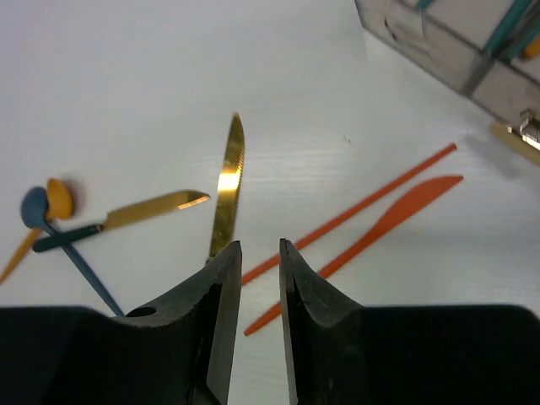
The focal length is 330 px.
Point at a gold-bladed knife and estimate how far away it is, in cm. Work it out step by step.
Position in the image: (226, 180)
Edge pixels: (218, 184), (240, 187)
Size in pixels = sqrt((240 - 218)**2 + (187 - 184)**2) = 22 px
True size ~ 1.8 cm
Depth = focal length * true size / size in pixels = 330 * 1.8 / 22 = 27.0 cm
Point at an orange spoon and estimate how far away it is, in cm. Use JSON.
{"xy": [59, 197], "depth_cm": 31.0}
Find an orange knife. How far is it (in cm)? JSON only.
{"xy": [396, 215], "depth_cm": 21.8}
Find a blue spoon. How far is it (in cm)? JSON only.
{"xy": [34, 207], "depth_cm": 32.5}
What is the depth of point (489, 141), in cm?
19.8
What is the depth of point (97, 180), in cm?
31.0
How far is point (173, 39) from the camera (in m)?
0.272
